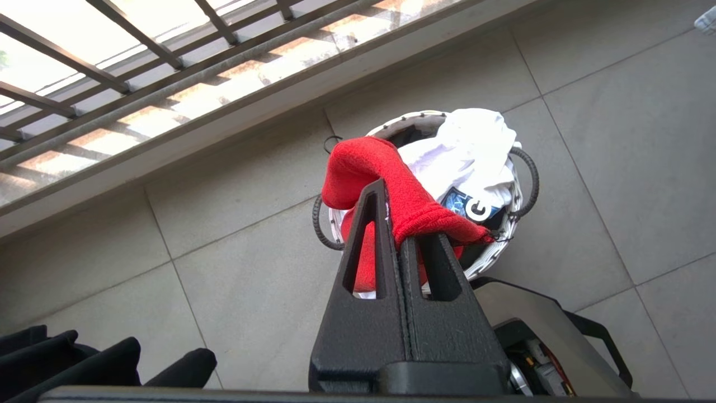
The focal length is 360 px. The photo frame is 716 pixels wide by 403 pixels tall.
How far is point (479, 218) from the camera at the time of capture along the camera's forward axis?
0.707 meters

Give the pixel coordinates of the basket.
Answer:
(491, 254)

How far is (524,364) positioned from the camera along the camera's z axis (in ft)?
2.897
